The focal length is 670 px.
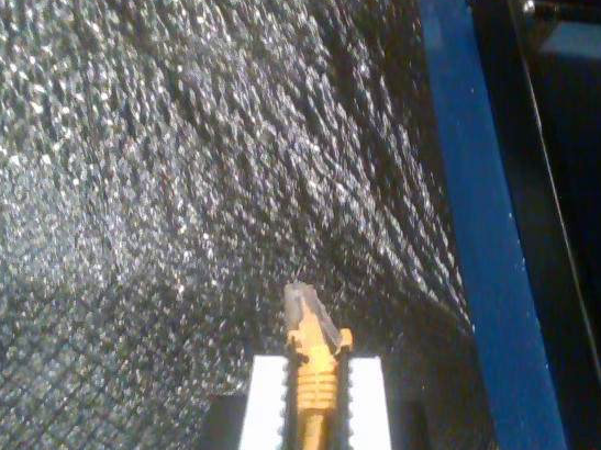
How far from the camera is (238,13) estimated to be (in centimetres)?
38.4

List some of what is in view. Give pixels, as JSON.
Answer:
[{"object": "clear plug", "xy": [305, 312]}]

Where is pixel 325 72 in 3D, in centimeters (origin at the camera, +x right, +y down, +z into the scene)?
(1.5, -9.0, 39.6)

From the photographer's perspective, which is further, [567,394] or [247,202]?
[567,394]

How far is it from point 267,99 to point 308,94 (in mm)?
25

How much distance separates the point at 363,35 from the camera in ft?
1.355

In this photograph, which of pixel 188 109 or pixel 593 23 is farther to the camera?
pixel 593 23

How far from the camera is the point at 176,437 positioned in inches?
12.66

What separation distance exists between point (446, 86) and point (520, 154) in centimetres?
7.3

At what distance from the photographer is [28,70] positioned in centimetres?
33.9

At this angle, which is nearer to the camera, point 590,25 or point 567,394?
point 567,394

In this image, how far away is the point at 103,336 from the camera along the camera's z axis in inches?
12.69

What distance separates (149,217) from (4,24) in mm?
118

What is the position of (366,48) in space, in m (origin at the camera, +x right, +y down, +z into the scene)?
(0.041, -0.108, 0.412)

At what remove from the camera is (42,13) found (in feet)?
1.137

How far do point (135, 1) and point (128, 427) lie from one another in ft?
0.719

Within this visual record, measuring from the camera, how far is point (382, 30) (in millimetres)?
421

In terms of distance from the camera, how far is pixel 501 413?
16.97 inches
